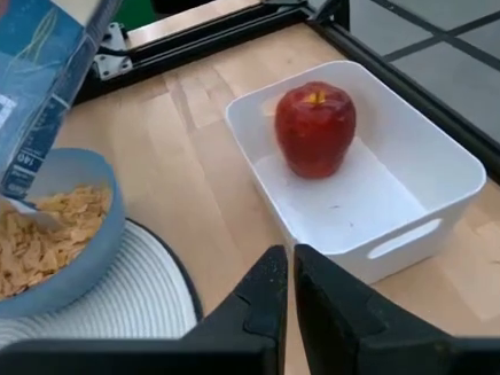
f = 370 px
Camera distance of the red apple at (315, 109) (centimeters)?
31.8 cm.
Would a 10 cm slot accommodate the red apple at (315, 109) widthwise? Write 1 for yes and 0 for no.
1
